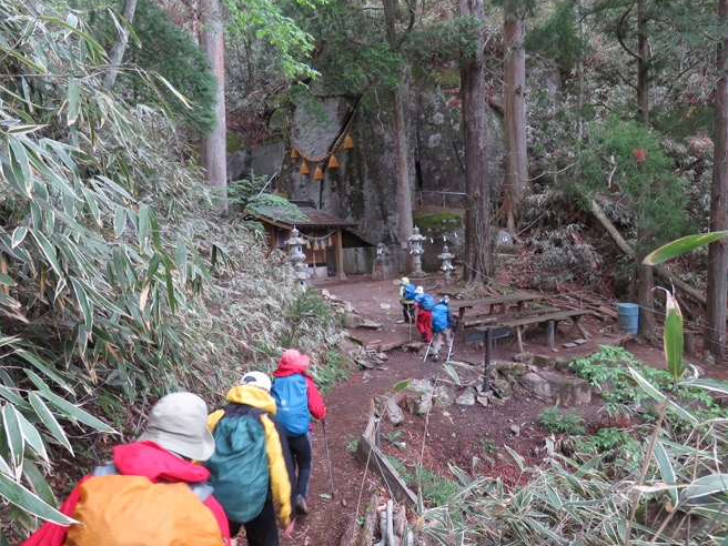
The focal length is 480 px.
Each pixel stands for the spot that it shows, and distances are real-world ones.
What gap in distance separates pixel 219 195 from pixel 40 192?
231 inches

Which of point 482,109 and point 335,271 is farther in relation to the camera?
point 335,271

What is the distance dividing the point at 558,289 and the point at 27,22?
12005mm

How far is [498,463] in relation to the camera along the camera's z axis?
5407mm

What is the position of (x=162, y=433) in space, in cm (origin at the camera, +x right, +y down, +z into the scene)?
(-63, 50, 148)

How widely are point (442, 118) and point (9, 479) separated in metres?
19.6

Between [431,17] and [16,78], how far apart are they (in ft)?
56.8

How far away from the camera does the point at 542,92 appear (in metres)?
10.6

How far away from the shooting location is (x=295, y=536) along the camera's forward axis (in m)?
3.24

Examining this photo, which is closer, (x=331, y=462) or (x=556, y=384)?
(x=331, y=462)

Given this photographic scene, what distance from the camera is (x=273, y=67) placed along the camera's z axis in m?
19.2

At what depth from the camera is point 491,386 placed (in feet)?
22.5

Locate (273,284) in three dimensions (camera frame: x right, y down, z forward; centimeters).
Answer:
(-152, 20, 804)

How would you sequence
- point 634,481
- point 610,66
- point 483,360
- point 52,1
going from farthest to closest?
point 610,66, point 483,360, point 52,1, point 634,481

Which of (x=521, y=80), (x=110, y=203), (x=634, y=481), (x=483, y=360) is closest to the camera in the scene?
(x=634, y=481)

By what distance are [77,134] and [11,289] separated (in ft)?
3.76

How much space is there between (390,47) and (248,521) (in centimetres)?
1420

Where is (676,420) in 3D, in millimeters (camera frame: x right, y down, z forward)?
(3619, 1712, 5614)

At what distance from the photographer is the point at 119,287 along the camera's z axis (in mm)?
2661

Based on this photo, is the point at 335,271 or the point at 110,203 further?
the point at 335,271

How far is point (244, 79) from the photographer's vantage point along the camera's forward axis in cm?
2128

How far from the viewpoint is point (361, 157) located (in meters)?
19.8

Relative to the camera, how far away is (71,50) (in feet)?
10.2
